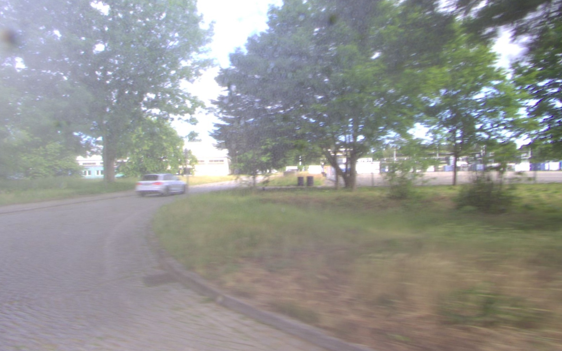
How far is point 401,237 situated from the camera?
653 cm

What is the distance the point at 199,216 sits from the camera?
958 cm

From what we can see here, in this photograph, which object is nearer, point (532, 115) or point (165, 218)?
point (165, 218)

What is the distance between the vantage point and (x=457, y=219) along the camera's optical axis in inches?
307

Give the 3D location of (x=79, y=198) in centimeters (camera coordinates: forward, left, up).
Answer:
(1993, 1179, -131)

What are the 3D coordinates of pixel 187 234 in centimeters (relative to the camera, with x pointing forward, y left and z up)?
(748, 203, -123)

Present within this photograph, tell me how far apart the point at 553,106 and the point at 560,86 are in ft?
4.55

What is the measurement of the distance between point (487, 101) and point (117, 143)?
84.6 feet

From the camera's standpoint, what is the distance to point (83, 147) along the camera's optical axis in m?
24.8

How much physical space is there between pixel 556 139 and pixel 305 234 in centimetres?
1937

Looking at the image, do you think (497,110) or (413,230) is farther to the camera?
(497,110)

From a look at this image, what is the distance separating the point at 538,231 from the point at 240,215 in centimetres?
625

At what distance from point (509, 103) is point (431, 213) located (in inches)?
511

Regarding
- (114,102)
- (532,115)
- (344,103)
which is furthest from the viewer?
(114,102)

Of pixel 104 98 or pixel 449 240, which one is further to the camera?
pixel 104 98

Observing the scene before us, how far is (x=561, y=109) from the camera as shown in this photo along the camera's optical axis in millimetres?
22504

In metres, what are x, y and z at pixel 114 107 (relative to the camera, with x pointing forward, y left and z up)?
(26.90, 13.09, 5.14)

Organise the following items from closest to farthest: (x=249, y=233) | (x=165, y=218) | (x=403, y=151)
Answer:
(x=249, y=233) < (x=165, y=218) < (x=403, y=151)

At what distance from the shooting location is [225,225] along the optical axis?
26.3 feet

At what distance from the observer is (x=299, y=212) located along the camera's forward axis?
1017 cm

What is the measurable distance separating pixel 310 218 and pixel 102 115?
2434cm

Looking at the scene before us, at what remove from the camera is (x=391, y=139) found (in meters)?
19.7

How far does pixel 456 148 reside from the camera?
69.3 feet
